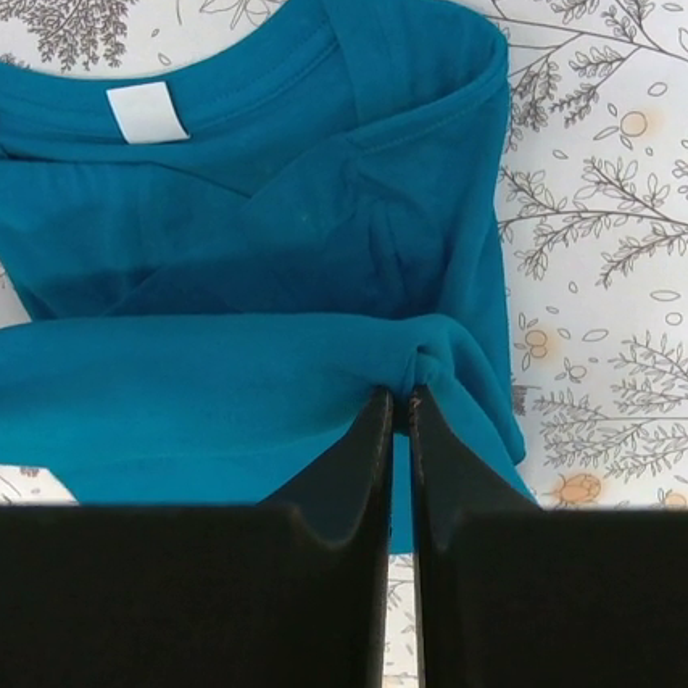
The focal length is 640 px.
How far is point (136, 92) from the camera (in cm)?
24.1
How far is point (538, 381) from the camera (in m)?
0.28
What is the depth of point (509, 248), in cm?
25.4
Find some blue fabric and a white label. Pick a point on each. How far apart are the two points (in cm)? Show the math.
Blue fabric: pixel (281, 263), depth: about 25.6 cm
White label: pixel (144, 113), depth: about 24.4 cm
Gap in the image plane: about 7.7 cm
Depth gap = 25.6 - 24.4 = 1.2 cm
Total distance = sqrt(gap in the image plane^2 + depth gap^2) = sqrt(7.7^2 + 1.2^2) = 7.8 cm
